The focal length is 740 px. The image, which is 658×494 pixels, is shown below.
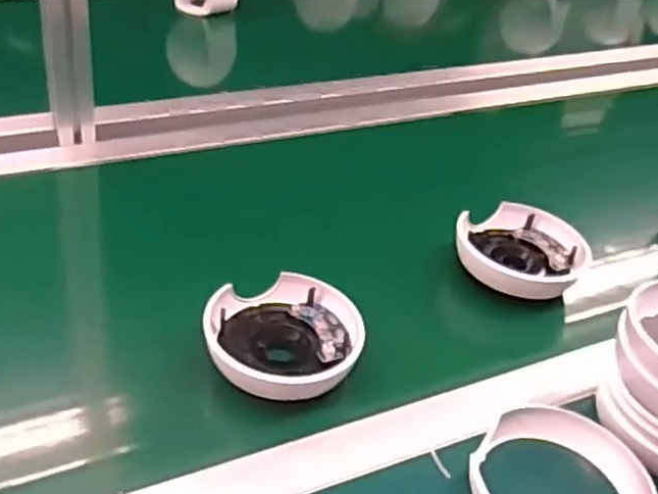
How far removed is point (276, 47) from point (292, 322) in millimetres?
1299

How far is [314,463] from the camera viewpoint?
51.7cm

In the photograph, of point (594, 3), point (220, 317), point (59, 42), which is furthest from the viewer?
point (594, 3)

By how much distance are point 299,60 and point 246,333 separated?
1.342 m

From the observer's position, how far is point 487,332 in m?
0.723

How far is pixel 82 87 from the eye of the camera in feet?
2.517

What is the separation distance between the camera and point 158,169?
3.486ft

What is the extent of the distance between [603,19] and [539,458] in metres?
1.363

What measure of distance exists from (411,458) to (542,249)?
282 millimetres

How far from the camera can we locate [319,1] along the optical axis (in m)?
1.532

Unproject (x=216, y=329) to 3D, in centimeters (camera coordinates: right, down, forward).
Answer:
(-8.5, 6.2, 56.0)

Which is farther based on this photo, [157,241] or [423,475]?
[157,241]

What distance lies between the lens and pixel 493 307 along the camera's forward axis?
2.341 ft

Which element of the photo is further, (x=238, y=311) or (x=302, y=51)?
(x=302, y=51)

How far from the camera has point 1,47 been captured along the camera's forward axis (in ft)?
4.397

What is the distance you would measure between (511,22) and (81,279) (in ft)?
3.495

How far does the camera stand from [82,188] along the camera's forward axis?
2.777 ft

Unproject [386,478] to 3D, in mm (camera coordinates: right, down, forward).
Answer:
(37, 153, 501)

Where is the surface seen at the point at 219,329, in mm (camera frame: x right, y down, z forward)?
(-84, 62, 564)

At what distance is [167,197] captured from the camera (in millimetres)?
1082

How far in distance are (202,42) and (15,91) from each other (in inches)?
16.75

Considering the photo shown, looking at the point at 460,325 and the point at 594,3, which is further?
the point at 594,3

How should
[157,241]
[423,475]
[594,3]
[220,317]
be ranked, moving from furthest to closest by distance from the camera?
[594,3] → [157,241] → [220,317] → [423,475]
